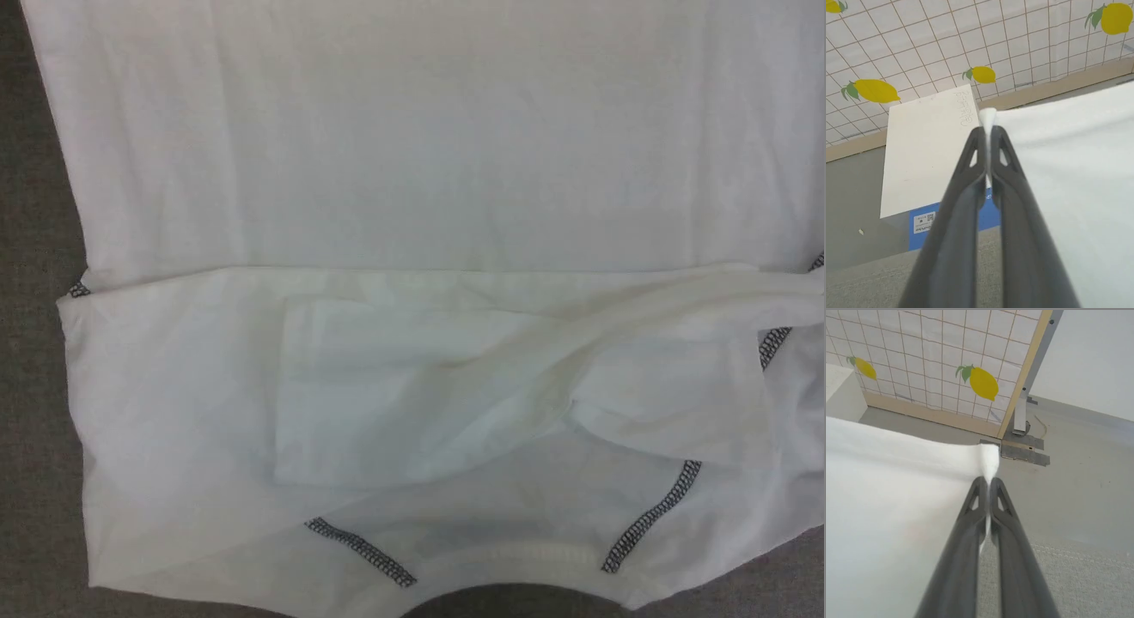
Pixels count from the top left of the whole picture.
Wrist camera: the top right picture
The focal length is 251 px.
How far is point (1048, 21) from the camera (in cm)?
55.9
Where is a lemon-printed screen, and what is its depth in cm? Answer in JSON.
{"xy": [908, 18], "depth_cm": 49.8}
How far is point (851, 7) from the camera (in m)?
0.461
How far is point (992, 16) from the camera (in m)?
0.527
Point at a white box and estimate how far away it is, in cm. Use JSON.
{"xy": [923, 157], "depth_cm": 53.5}
